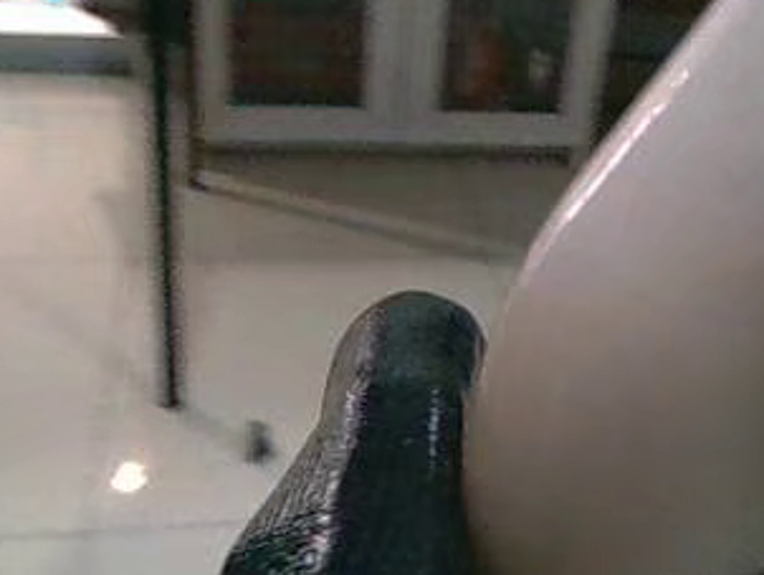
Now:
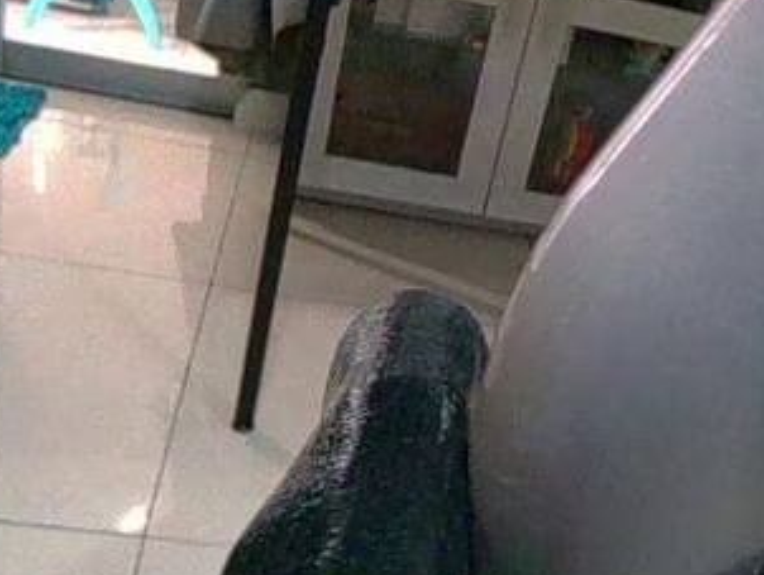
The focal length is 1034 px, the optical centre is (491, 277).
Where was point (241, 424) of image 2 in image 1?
[173, 402]
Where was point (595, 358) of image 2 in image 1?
moved
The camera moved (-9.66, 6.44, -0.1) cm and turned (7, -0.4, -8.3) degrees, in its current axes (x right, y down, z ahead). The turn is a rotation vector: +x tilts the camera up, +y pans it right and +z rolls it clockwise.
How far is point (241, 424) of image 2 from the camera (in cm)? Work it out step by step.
Same point in image 1: (173, 402)
Lens distortion: small
Corrected for the turn = (173, 402) rotated by (-7, 0.4, 8.3) degrees = (150, 484)
Shift in x = 150 − 241 = -91 px
Pixels from centre = 150 − 491 = -341 px
Depth = (focal length × move right − pixels from centre × move ahead) / shift = (1034 × (-9.66) − (-341) × (-0.1)) / (-91) = (-9988.44 − 34.1) / (-91) = -10022.54 / (-91) = 110.1 cm
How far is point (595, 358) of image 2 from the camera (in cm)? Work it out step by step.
Same point in image 1: it moved, so can't triangulate
Estimated depth ≈ 5.8 cm
